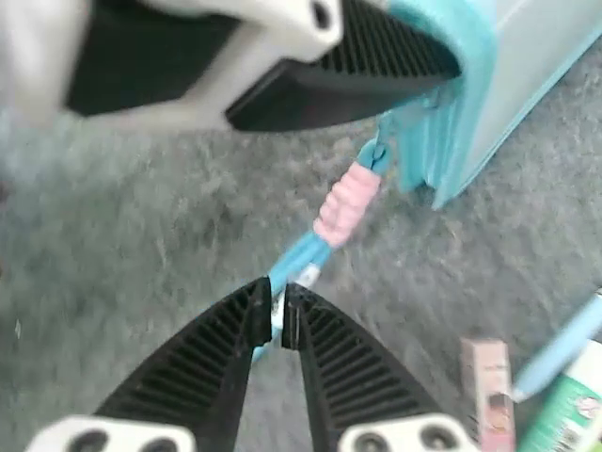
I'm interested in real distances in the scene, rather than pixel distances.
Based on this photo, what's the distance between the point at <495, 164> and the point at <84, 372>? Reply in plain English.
Straight-line distance, the point at <495, 164> to the point at <84, 372>: 22.6 centimetres.
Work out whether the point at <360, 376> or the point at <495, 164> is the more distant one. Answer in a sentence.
Of the point at <360, 376> and the point at <495, 164>, the one farther from the camera is the point at <495, 164>.
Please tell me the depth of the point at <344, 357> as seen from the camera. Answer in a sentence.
In this image, the depth of the point at <344, 357> is roughly 10.0 centimetres.
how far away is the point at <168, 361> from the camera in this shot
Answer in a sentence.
The point at <168, 361> appears at a camera distance of 9.5 centimetres.
